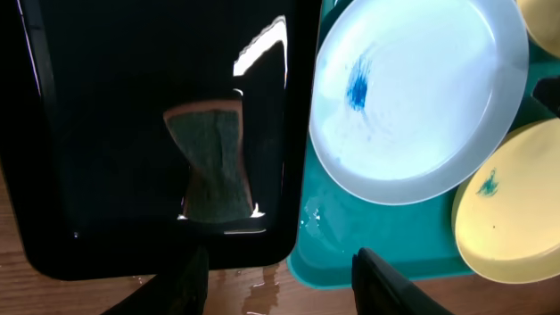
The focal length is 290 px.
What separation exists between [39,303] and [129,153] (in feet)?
0.55

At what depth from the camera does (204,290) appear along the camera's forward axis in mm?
92

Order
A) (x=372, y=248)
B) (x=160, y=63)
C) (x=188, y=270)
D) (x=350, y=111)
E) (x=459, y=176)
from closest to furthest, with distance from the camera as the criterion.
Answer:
(x=188, y=270)
(x=160, y=63)
(x=350, y=111)
(x=459, y=176)
(x=372, y=248)

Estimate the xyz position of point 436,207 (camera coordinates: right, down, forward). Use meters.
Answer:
(0.159, 0.051, 0.290)

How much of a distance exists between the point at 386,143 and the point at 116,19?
0.22 m

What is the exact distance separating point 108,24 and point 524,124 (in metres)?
0.36

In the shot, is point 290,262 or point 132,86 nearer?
point 132,86

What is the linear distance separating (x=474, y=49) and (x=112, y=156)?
0.30 metres

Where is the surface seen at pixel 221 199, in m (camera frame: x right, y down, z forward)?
(-0.044, 0.032, 0.220)

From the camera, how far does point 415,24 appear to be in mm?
220

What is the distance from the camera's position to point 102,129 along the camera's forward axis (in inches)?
8.22

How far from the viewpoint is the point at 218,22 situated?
19.8 cm

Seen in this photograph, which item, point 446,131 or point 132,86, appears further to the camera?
point 446,131

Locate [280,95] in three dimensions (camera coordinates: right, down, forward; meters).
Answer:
(0.000, -0.048, 0.223)

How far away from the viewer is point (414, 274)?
0.31 m

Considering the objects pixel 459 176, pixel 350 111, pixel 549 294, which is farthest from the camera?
pixel 549 294

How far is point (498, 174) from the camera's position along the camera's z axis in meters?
0.29

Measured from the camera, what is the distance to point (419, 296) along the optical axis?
0.06 metres

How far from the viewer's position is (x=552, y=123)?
0.27 metres

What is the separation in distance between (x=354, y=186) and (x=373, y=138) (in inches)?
1.75

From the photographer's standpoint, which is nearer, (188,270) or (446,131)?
(188,270)

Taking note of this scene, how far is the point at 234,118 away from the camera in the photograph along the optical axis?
20.1 cm

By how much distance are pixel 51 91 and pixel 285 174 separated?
17.7 cm
